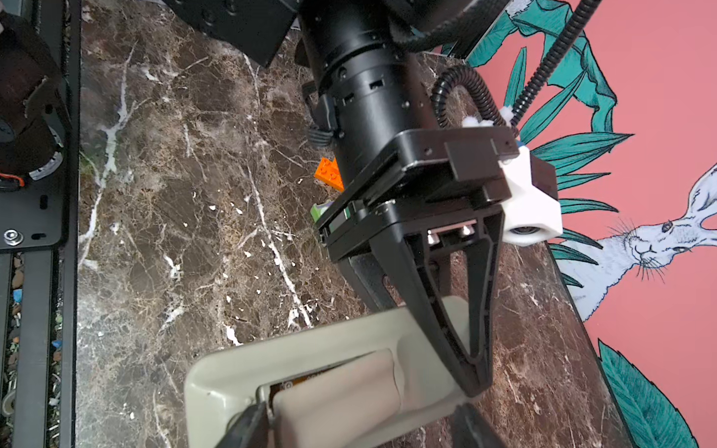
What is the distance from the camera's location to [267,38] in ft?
0.50

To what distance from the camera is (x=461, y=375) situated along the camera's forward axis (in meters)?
0.14

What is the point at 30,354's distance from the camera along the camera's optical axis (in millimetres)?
294

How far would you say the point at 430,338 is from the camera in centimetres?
14.6

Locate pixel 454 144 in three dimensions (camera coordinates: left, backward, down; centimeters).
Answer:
(-3.8, -13.1, -2.9)

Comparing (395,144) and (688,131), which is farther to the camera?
(688,131)

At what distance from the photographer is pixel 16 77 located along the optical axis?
261 millimetres

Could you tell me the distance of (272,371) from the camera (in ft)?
0.39

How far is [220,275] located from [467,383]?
31.6cm

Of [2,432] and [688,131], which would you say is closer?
[2,432]

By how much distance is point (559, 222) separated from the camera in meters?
0.20

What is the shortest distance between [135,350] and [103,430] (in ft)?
0.21

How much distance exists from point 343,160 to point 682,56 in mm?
608

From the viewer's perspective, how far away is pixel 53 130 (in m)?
0.36

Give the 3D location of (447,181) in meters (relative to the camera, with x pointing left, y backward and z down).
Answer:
(-0.035, -0.132, -0.015)

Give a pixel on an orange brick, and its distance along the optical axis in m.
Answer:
(328,174), 0.487 m

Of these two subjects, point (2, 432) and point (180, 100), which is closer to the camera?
point (2, 432)

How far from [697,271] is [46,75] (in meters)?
0.81
